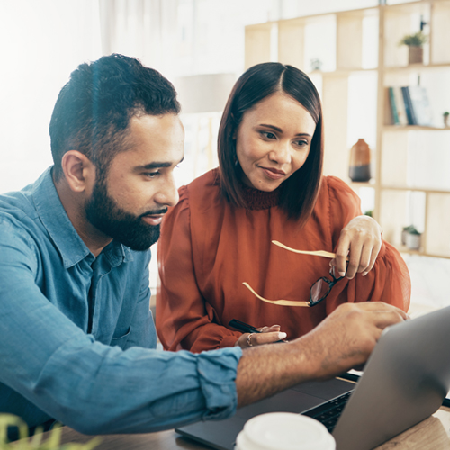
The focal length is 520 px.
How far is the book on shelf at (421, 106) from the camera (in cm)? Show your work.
Edges: (418, 86), (424, 125)
Real size ~ 28.9 cm
Apparent size = sqrt((424 - 418)**2 + (125 - 86)**2) = 39 px
Distance = focal length * real size / apparent size = 520 * 28.9 / 39 = 385.3 cm
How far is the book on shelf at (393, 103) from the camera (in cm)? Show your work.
Edges: (391, 87), (396, 124)
Real size ~ 27.0 cm
Apparent size = sqrt((396 - 391)**2 + (124 - 87)**2) = 37 px
Distance = focal length * real size / apparent size = 520 * 27.0 / 37 = 379.5 cm
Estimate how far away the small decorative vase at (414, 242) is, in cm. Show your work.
Edges: (413, 233), (413, 249)
Real size ~ 11.8 cm
Apparent size = 249 - 233 = 16 px
Distance = focal length * real size / apparent size = 520 * 11.8 / 16 = 383.5 cm
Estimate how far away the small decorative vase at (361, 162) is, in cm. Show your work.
Edges: (360, 138), (360, 181)
Real size ~ 32.3 cm
Apparent size = 181 - 138 = 43 px
Distance = focal length * real size / apparent size = 520 * 32.3 / 43 = 390.6 cm
